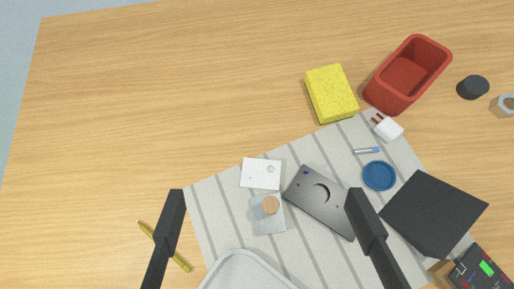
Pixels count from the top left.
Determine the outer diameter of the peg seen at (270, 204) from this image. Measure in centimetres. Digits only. 2.7
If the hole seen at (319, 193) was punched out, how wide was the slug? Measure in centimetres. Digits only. 3.5
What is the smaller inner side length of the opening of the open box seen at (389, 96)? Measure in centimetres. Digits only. 6.7
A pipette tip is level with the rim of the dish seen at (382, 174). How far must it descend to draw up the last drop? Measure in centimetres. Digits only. 1.0
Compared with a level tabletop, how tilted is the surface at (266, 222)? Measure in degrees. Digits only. 0
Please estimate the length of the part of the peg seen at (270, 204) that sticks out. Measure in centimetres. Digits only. 6.8
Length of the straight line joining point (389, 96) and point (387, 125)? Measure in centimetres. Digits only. 5.2
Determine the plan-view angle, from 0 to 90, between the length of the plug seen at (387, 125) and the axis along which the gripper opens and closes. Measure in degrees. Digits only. 50
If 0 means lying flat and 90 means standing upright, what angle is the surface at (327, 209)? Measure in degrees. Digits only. 0
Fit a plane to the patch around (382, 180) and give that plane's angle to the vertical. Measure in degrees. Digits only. 90
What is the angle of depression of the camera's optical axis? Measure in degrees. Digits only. 72
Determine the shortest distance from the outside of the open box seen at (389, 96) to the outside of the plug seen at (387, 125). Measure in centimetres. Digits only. 1.3
